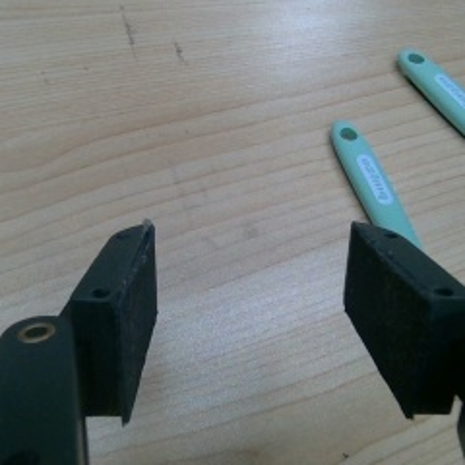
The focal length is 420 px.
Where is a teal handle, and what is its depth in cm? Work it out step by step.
Position in the image: (355, 155)
Opposite edges: (357, 195), (386, 180)
Size in pixels = sqrt((386 - 357)**2 + (195 - 180)**2) = 33 px
Actual size ~ 1.3 cm
Depth = focal length * actual size / size in pixels = 420 * 1.3 / 33 = 16.5 cm
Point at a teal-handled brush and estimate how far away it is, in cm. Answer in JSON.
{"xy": [450, 97], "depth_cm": 19.1}
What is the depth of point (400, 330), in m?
0.078
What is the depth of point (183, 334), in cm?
14.0
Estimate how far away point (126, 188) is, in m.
0.163
